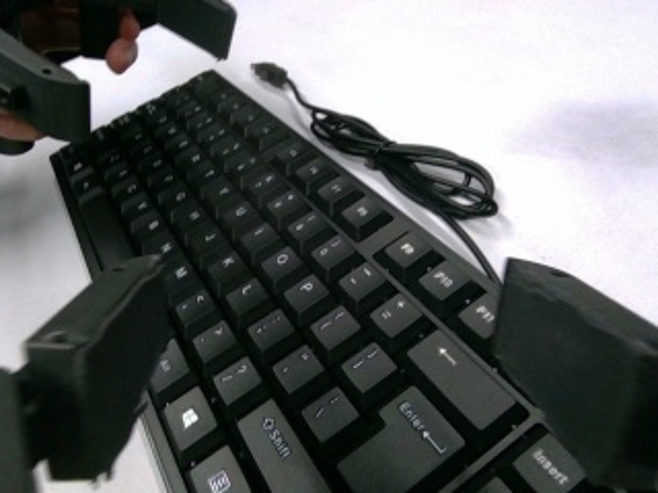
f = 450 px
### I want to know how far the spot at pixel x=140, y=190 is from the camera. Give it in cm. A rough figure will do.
Looks like 23 cm.

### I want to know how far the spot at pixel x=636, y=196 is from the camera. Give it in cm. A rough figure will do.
Looks like 20 cm.

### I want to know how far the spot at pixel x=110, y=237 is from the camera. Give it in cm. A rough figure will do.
Looks like 21 cm.

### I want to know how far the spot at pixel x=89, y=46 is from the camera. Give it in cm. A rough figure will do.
Looks like 20 cm.

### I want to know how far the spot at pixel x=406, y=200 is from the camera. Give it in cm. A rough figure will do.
Looks like 22 cm.

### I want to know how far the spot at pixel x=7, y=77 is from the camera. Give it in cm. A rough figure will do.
Looks like 13 cm.

